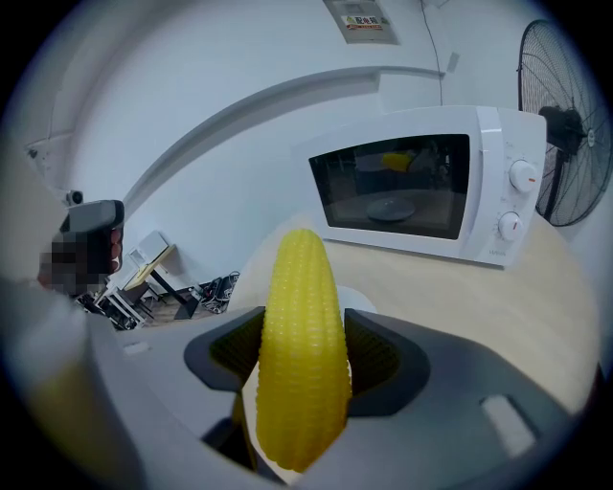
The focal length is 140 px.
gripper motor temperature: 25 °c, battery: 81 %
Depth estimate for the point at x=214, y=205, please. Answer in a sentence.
From the viewpoint of this photo, the point at x=214, y=205 is 117.2 cm away.
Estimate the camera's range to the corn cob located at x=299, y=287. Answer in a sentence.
Relative to the camera, the corn cob located at x=299, y=287 sits at a depth of 8.5 cm.
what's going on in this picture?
a gripper is holding a yellow corn cob over a light-coloured table with a white microwave on it, in a white-walled room.
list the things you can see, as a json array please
["corn cob", "gripper", "microwave", "fan", "table", "white dish", "cables"]
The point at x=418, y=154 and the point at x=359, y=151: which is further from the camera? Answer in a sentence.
In terms of distance to the camera, between the point at x=418, y=154 and the point at x=359, y=151 the larger belongs to the point at x=359, y=151.
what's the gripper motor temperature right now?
25 °c
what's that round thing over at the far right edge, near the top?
it's a black fan.
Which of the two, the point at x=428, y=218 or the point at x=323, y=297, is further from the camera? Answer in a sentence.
Depth comparison of the point at x=428, y=218 and the point at x=323, y=297: the farther is the point at x=428, y=218.
